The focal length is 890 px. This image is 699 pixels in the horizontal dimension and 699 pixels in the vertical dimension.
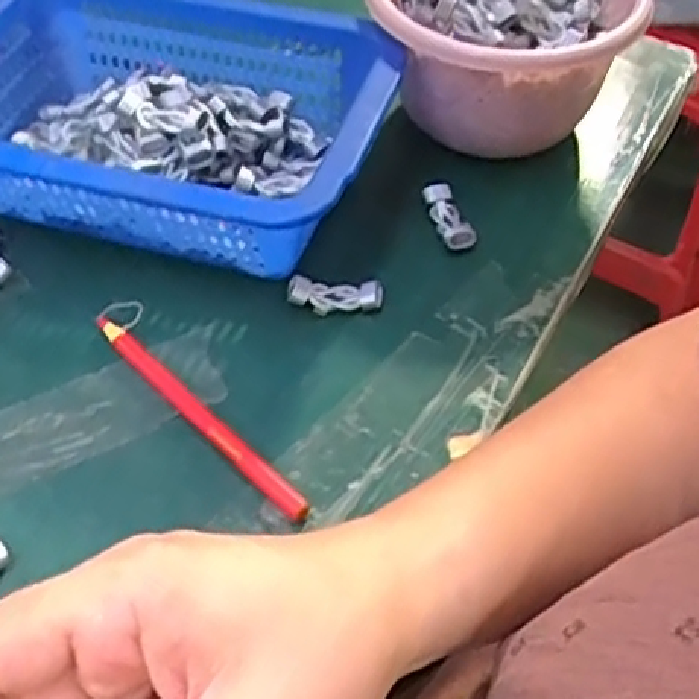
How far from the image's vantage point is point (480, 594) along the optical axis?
0.249 m

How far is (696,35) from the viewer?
3.299 ft

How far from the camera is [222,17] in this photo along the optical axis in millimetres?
466

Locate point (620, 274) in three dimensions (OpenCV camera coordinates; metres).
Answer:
(0.373, -0.103, 1.204)

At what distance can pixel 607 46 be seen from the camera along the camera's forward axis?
1.439 ft

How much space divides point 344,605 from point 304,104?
31.9 cm

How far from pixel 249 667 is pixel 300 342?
0.735 ft

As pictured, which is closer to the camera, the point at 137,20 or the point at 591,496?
the point at 591,496

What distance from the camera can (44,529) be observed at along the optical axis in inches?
14.20

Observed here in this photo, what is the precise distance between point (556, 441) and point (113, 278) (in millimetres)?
248

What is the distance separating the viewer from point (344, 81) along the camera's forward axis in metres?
0.460

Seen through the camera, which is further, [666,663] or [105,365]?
[105,365]

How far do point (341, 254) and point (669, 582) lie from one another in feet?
0.852

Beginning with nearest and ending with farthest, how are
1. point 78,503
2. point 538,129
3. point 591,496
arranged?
1. point 591,496
2. point 78,503
3. point 538,129

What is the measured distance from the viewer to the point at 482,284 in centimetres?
43.5

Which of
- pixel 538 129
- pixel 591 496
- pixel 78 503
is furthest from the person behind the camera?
pixel 538 129

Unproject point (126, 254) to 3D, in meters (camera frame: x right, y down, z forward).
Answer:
(-0.110, -0.047, 0.447)

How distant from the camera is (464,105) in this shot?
17.66 inches

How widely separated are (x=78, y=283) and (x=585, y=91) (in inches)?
10.80

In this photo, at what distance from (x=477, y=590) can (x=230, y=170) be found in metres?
0.278

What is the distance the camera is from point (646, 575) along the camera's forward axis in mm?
223

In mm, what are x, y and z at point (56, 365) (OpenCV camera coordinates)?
(-132, 7, 413)

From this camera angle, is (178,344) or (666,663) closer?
(666,663)
